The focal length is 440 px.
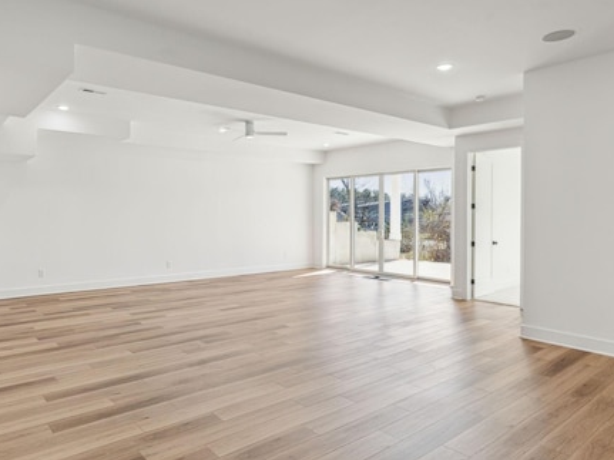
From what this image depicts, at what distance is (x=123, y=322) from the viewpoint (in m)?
5.10

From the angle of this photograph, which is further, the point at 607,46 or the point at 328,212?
the point at 328,212

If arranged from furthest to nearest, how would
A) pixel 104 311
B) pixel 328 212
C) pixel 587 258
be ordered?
pixel 328 212 > pixel 104 311 > pixel 587 258

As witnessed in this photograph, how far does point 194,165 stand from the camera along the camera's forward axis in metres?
8.61

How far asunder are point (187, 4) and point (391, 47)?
189 centimetres

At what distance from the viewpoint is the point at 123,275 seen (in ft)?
25.1

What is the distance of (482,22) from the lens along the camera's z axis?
3541 mm

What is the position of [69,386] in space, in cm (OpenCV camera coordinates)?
(-181, 119, 317)

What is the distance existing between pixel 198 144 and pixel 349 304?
415 centimetres

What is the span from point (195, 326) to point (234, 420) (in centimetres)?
242

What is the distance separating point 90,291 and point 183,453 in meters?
5.63

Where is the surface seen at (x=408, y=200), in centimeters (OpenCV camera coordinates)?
(202, -61, 910)

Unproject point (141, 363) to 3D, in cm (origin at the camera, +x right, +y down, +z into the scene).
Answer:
(-146, 117, 371)

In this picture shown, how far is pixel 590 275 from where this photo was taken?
14.5ft

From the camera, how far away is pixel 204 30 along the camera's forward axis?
11.6 feet

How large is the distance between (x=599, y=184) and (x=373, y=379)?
285 cm

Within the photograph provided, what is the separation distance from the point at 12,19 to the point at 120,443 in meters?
2.83

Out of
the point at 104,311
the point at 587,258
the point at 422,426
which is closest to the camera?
the point at 422,426

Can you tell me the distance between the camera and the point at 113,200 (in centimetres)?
752

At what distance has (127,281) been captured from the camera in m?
7.67

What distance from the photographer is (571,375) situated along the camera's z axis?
3.76 meters

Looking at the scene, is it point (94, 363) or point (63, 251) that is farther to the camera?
point (63, 251)

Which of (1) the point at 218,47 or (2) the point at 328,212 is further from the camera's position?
(2) the point at 328,212
